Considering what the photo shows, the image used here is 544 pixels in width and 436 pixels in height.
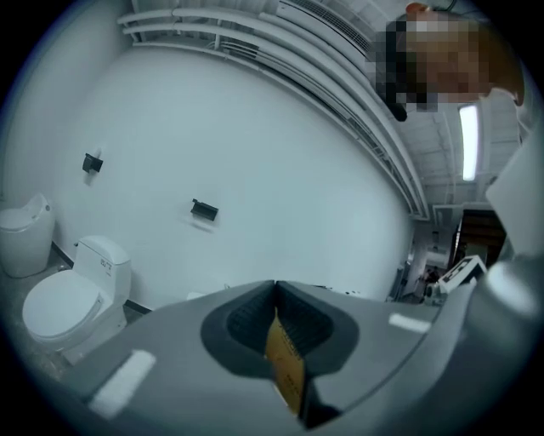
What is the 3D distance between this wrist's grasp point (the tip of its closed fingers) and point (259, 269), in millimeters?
1001

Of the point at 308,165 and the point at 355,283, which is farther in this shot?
the point at 355,283

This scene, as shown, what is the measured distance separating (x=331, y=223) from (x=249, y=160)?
1004 mm

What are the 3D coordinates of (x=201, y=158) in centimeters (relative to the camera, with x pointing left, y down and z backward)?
(54.8, -43.4, -82.6)

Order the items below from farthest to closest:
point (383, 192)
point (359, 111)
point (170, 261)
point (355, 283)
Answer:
point (383, 192)
point (355, 283)
point (359, 111)
point (170, 261)

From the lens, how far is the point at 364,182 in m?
1.528

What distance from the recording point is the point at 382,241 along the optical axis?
1.807 metres

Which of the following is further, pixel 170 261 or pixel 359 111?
pixel 359 111

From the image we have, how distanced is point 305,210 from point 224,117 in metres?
1.078

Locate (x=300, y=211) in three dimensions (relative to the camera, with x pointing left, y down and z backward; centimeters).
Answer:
(-23.2, -5.0, -113.3)

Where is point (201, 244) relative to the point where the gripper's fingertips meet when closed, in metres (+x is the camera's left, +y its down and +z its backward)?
(0.552, 0.152, -0.747)

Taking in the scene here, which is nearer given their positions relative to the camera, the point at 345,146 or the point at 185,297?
the point at 185,297

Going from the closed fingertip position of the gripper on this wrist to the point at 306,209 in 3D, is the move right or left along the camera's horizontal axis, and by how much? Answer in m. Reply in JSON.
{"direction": "right", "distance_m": 0.285}

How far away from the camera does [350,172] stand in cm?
140.7

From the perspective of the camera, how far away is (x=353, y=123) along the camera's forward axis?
1337mm

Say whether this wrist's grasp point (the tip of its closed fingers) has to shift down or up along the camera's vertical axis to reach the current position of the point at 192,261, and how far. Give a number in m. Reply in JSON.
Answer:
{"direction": "down", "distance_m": 0.283}

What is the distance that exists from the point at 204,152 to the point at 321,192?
3.604 feet

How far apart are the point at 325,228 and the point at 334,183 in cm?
50.4

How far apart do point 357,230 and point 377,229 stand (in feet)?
2.059

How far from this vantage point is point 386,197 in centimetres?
182.1

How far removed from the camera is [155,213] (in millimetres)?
726

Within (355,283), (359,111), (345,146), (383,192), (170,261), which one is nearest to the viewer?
(170,261)

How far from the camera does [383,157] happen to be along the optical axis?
1568mm

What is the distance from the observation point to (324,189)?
1.233 meters

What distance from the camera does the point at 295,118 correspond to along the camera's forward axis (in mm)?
1099

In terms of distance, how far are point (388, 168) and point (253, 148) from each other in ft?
7.205

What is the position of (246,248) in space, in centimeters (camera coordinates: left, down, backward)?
(21.9, 24.6, -98.0)
